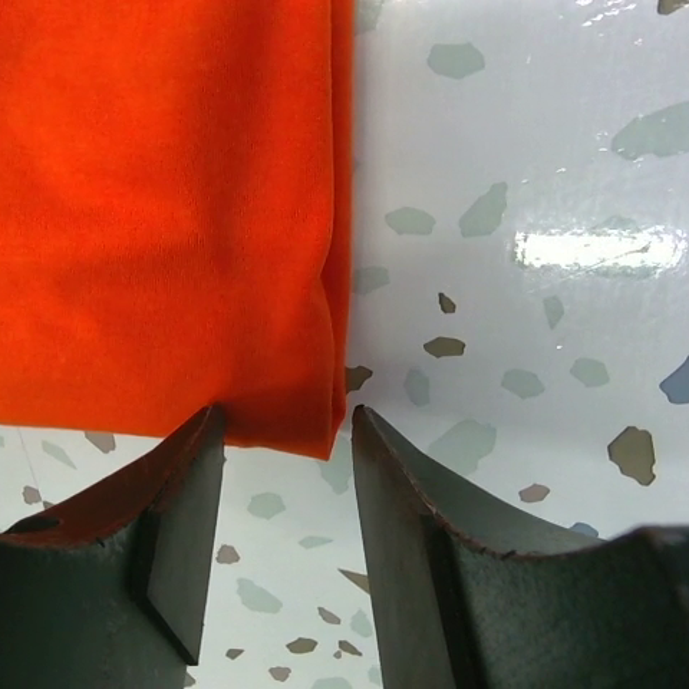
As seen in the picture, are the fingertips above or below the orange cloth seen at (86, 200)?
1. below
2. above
1.

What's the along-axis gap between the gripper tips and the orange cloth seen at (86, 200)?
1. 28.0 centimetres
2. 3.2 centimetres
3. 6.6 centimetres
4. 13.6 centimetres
2.

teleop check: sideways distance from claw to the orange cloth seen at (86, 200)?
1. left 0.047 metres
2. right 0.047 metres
1.

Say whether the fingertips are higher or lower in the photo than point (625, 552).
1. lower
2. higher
2.

